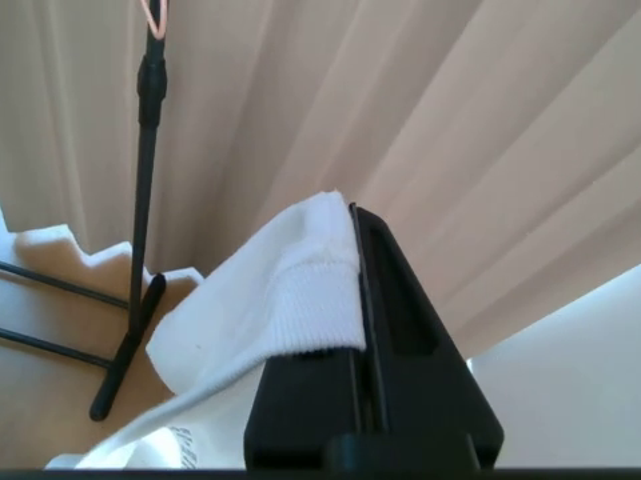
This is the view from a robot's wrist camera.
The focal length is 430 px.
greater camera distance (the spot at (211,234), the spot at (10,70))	the spot at (211,234)
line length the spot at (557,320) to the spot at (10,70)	130 cm
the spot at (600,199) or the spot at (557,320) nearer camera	the spot at (600,199)
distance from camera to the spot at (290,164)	83 cm
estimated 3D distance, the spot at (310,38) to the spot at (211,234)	61 cm
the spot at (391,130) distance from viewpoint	73 cm
